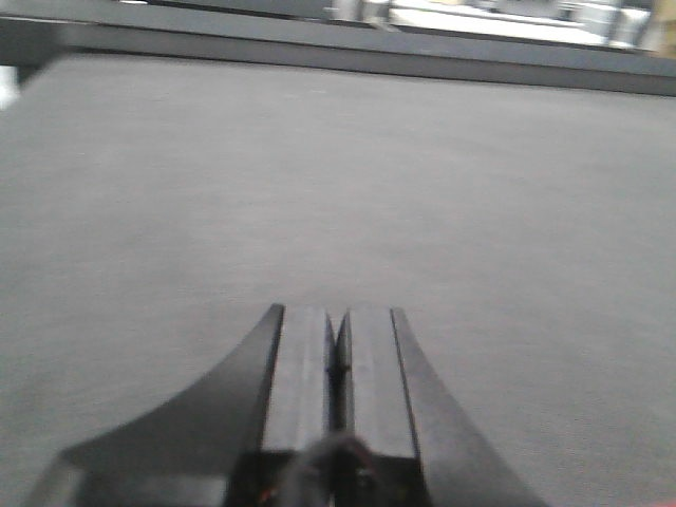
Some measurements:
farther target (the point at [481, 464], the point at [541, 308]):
The point at [541, 308]
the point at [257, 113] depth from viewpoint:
694 mm
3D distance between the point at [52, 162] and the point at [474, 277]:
410 mm
